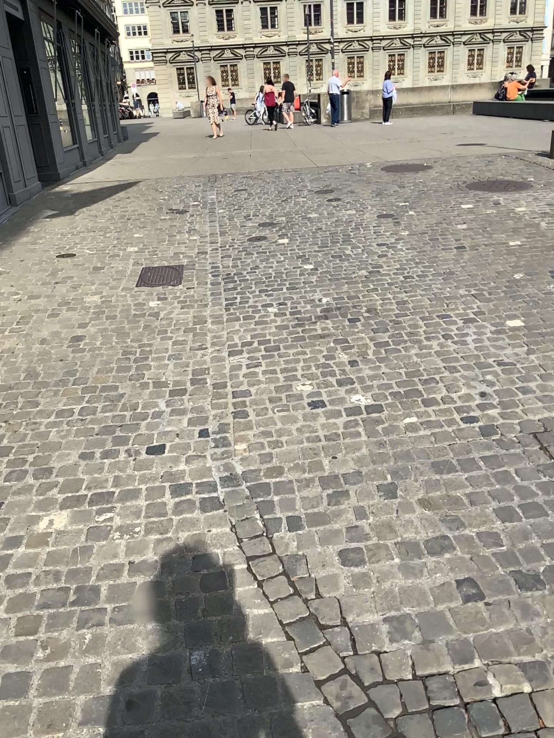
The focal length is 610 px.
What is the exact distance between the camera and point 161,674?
5.67 ft

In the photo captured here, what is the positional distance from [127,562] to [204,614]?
1.26ft

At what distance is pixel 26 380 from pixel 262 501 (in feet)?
5.75

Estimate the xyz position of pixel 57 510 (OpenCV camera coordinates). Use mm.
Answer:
(-861, 590, 2422)

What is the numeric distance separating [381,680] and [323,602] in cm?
32

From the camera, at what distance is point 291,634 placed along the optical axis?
1.85m

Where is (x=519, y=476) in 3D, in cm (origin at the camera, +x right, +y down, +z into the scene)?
(97, 46, 244)

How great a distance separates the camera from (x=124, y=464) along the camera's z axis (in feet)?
8.87

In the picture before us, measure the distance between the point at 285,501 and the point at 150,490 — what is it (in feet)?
1.86

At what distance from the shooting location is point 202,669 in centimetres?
174

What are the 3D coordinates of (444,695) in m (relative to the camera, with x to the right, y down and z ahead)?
(0.45, 0.90, 1.65)

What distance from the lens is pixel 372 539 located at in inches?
86.7

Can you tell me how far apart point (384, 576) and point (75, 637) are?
0.99 meters

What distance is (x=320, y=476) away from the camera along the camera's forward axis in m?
2.56

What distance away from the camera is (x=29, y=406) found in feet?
10.4

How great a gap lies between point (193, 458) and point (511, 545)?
1.34 meters

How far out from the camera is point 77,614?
76.3 inches

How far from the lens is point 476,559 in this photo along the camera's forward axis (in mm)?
2070
